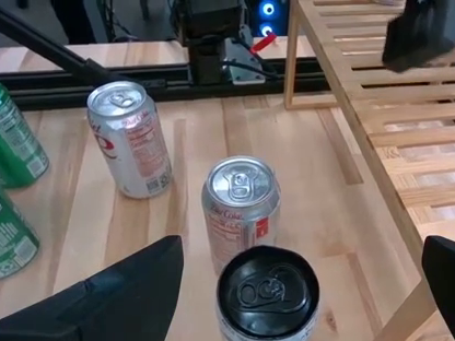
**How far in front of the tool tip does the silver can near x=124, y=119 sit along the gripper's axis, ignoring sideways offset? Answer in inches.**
9.5

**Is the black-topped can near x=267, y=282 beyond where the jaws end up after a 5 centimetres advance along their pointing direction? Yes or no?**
yes

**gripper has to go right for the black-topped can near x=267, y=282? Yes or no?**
no

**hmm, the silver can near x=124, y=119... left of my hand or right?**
left

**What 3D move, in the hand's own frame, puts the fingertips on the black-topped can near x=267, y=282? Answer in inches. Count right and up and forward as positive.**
(-0.7, -2.2, 2.6)

